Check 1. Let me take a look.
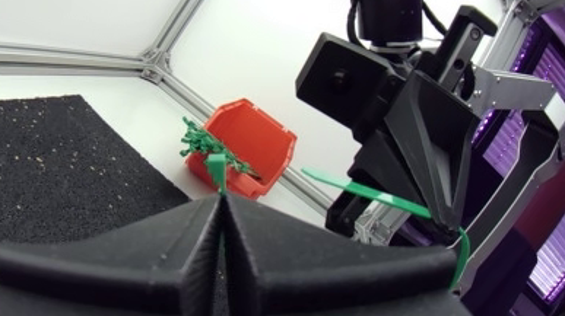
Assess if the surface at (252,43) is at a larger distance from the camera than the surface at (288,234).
Yes

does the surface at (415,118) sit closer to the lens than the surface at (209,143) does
Yes

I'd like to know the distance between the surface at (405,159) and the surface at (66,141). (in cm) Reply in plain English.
Looks like 38.4 cm.

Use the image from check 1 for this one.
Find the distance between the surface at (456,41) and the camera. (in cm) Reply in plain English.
Somewhere near 16.2 cm.

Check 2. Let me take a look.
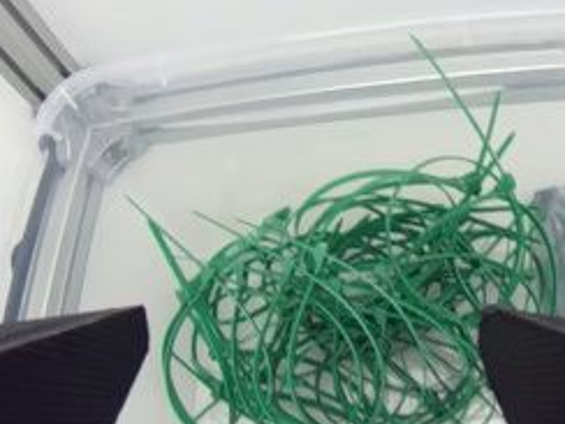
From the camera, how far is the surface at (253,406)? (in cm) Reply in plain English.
29.2 cm or so.

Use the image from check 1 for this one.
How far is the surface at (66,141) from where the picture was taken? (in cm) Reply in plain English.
35.1 cm.

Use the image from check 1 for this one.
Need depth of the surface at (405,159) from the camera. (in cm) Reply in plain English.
Roughly 15.0 cm.

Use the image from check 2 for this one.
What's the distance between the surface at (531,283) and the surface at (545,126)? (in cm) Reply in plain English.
About 13.3 cm, straight-line.

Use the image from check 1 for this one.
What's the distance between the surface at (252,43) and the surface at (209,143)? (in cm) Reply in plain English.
Around 45.2 cm, point to point.

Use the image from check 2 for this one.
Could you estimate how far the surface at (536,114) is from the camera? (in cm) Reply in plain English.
I'd estimate 36.1 cm.

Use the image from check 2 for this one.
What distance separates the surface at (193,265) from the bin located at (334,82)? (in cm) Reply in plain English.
Close to 17.6 cm.

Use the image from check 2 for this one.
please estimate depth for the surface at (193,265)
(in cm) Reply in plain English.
The surface at (193,265) sits about 39.2 cm away.

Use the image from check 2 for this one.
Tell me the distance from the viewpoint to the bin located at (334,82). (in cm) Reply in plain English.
About 39.3 cm from the camera.

